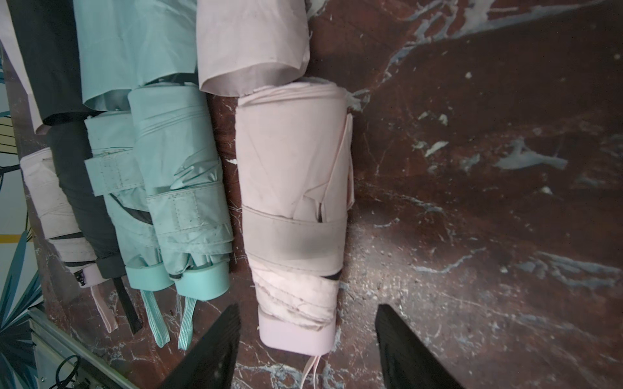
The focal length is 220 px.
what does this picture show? a row of folded umbrellas in pink, teal and black lies on a dark brown marbled surface, with two dark gripper fingers at the bottom of the view.
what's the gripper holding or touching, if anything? nothing, it looks empty
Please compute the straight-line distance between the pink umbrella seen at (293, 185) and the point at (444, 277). about 4.0 in
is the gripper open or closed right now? the gripper is open, with a gap between its two dark fingers.
